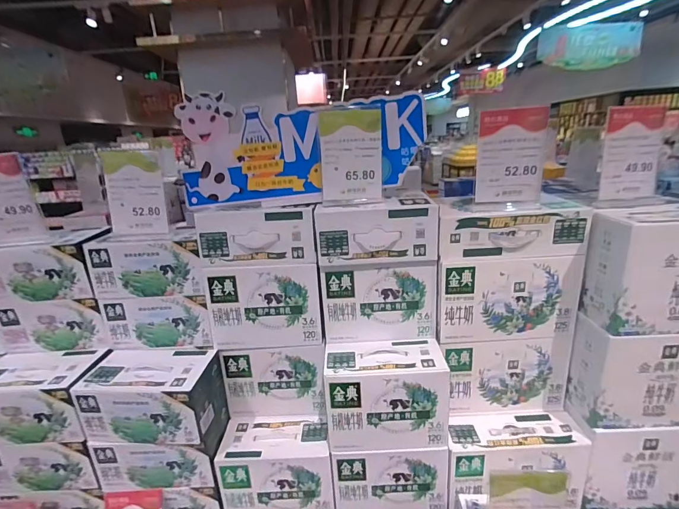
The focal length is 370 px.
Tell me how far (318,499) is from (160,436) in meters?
0.440

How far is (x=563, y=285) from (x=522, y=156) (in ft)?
1.110

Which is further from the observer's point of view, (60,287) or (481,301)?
(60,287)

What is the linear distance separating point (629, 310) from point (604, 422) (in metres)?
0.300

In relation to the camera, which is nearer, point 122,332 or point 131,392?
point 131,392

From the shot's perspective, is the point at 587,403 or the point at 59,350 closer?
the point at 587,403

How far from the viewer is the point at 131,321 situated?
1038mm

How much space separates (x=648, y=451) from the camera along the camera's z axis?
915 millimetres

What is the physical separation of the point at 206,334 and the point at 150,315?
0.540 feet

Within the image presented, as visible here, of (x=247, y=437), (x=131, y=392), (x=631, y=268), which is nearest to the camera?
(x=631, y=268)

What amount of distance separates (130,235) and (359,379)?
72.8 centimetres

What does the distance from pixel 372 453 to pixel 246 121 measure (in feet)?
3.002

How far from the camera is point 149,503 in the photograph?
37.82 inches

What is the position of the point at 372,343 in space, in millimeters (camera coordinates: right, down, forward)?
(88, 237, 976)

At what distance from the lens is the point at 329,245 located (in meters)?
0.881

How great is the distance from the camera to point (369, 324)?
3.152 feet

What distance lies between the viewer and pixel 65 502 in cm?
102.5

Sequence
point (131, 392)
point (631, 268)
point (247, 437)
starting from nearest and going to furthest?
1. point (631, 268)
2. point (131, 392)
3. point (247, 437)

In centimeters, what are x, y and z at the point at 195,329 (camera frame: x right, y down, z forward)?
(-40.3, 21.0, 102.9)

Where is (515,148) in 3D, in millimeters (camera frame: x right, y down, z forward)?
(406, -245, 848)

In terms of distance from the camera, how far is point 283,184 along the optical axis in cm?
98.9

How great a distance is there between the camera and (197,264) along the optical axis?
0.956m

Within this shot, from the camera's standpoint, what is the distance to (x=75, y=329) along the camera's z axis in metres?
1.071
